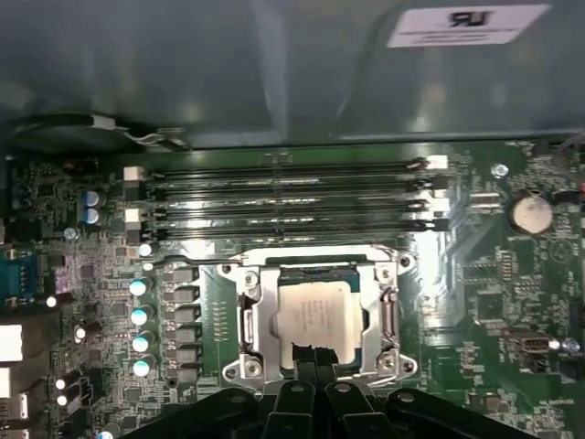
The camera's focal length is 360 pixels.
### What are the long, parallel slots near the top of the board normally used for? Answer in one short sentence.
They are normally used to hold a computer's memory modules.

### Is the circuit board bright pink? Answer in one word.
No

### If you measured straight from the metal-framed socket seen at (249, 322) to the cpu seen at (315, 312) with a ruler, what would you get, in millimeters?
35

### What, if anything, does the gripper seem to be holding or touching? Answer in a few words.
Possibly the processor's edge; it's unclear.

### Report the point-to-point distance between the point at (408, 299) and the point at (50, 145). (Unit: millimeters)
193

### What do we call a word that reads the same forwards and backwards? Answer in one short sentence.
A word that reads the same both ways is called a palindrome.

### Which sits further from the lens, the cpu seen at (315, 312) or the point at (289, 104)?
cpu seen at (315, 312)

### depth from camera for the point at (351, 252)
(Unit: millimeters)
192

